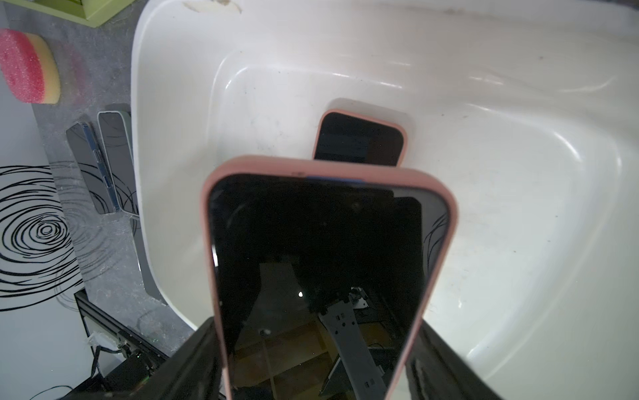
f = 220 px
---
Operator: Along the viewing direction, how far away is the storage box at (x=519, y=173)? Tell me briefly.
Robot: Around 15.1 centimetres.
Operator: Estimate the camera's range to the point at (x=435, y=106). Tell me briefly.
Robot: Approximately 16.1 centimetres.
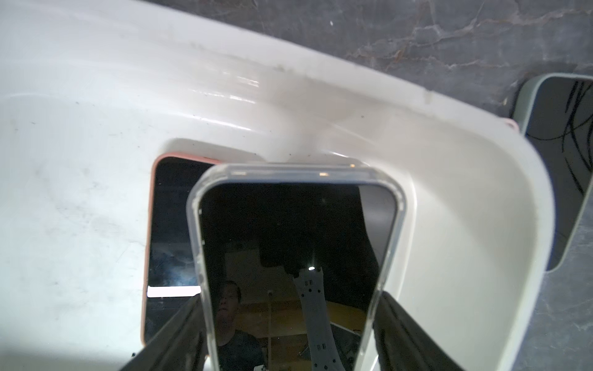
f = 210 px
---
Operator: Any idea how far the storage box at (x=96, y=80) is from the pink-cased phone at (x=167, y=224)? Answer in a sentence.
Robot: It's about 9.4 centimetres.
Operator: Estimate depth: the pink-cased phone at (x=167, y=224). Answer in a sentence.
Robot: It's roughly 14.4 centimetres from the lens.
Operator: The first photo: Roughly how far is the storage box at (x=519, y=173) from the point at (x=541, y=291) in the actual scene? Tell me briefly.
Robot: Estimated: 8.2 centimetres.
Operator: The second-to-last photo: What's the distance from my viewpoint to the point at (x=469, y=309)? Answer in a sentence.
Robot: It's about 18.8 centimetres away.
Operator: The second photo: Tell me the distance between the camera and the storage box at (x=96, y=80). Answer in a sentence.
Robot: It's 12.9 centimetres away.
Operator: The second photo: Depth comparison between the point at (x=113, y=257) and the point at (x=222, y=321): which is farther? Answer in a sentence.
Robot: I'd go with the point at (x=113, y=257).
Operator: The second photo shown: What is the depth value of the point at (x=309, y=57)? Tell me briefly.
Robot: 7.0 centimetres from the camera.
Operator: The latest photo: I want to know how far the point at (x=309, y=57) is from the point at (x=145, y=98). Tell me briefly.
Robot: Best guess: 11.9 centimetres.
